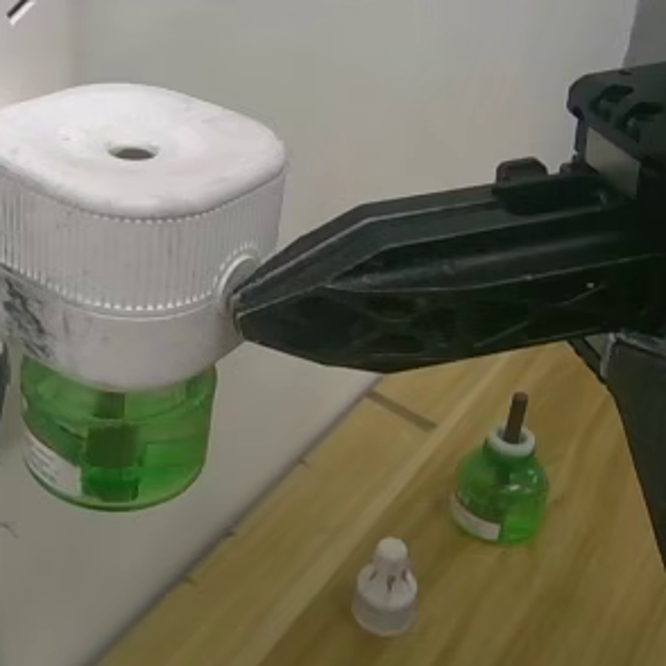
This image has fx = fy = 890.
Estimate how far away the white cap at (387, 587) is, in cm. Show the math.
Actual span ≈ 2.5 cm
Opposite edges: (356, 587), (415, 587)
Span in the image = 415 - 356 = 59 px
Distance = focal length × actual span / span in the image = 890 × 2.5 / 59 = 37.7 cm
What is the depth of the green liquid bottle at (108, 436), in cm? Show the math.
Actual span ≈ 3.7 cm
Opposite edges: (28, 432), (207, 443)
Span in the image = √((207 - 28)² + (443 - 432)²) = 179 px
Distance = focal length × actual span / span in the image = 890 × 3.7 / 179 = 18.4 cm
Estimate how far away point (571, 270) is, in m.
0.14
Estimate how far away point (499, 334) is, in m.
0.15
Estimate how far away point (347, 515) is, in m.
0.44
